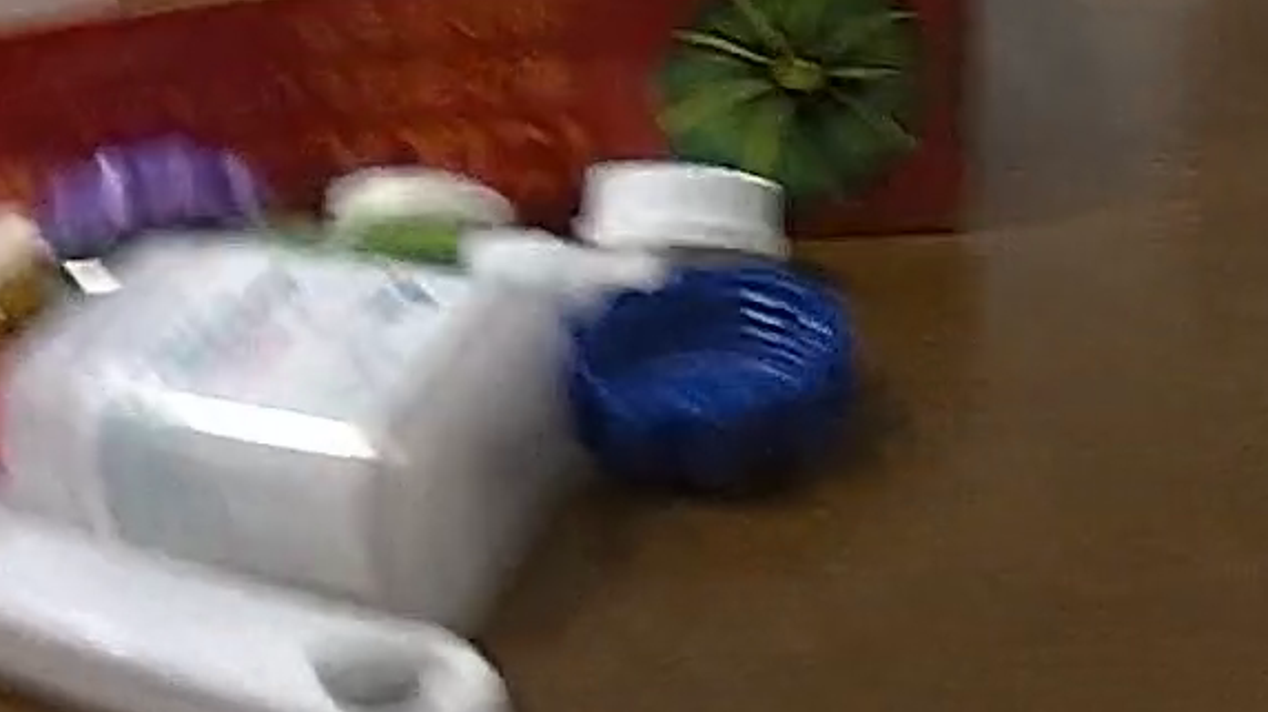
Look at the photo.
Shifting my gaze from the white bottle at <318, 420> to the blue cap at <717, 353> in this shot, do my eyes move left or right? right
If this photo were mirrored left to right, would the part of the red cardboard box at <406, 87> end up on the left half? no
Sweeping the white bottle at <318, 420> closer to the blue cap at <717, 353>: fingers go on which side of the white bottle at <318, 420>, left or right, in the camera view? left
